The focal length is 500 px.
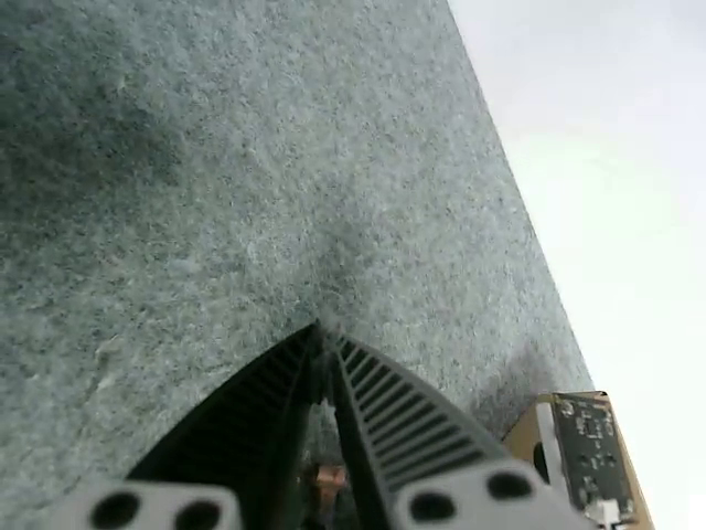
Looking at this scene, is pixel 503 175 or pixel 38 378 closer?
pixel 38 378

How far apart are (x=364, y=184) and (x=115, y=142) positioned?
0.475ft

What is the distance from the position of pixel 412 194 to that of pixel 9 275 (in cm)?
23.4

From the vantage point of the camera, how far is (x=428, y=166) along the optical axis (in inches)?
14.09

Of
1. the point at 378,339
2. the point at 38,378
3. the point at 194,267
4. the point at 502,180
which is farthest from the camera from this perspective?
the point at 502,180

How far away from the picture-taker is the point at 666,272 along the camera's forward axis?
17.07 inches

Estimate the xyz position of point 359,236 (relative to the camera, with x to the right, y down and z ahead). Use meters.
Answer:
(0.003, -0.016, 0.290)

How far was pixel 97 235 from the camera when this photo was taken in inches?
7.50

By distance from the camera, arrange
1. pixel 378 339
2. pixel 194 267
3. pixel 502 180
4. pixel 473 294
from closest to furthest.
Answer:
1. pixel 194 267
2. pixel 378 339
3. pixel 473 294
4. pixel 502 180

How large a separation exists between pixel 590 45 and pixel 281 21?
0.891 feet

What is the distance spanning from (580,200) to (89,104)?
400 millimetres

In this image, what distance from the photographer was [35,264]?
0.572 ft

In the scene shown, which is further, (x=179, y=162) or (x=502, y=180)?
(x=502, y=180)

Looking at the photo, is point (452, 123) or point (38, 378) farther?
point (452, 123)

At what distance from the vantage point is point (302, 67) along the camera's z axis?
0.946 feet

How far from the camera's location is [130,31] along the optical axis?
0.218 m

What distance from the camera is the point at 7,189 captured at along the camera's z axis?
173 mm

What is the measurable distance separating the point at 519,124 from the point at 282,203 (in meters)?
0.289

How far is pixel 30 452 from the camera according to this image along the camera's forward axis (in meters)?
0.162

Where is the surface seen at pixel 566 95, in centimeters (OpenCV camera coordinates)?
(18.4, -14.5, 43.0)

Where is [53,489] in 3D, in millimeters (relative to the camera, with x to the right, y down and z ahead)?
(-99, 74, 164)

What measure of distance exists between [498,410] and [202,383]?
0.226 meters

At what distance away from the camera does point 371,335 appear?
27.9cm
